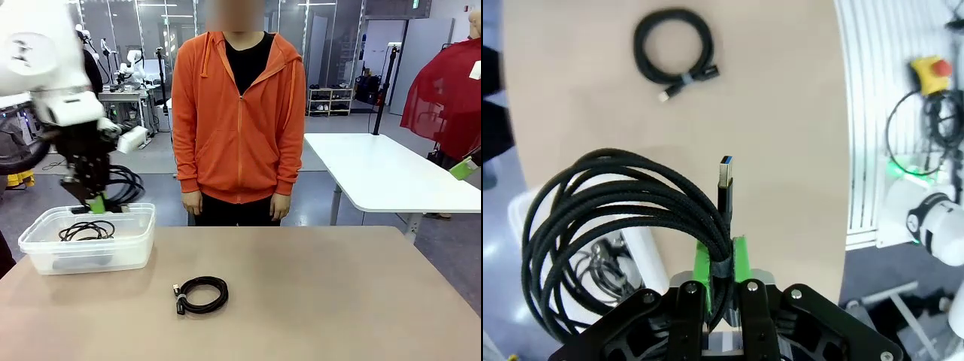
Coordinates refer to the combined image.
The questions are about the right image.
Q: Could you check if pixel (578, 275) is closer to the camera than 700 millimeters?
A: yes
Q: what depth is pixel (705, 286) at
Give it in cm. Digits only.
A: 11.2
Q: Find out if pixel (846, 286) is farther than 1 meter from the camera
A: yes
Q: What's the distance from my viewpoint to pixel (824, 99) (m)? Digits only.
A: 0.387
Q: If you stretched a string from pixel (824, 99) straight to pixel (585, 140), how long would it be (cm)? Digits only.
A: 39.3
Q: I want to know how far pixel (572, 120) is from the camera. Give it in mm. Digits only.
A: 404
